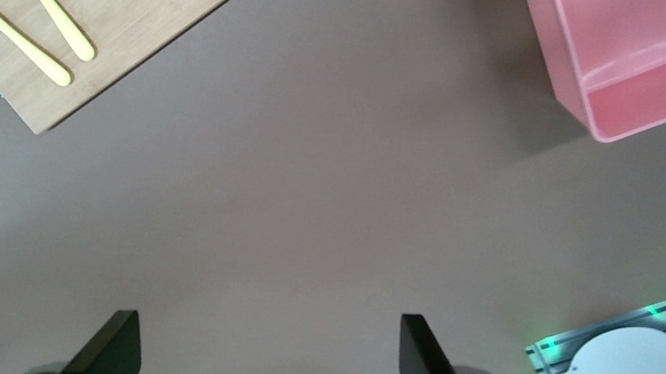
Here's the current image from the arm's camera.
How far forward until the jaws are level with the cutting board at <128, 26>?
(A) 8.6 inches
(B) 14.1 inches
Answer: B
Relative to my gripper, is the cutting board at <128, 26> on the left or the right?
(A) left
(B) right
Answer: A
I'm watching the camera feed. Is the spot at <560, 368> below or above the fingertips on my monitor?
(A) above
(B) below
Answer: B
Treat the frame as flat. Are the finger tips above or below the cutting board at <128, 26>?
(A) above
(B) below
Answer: B
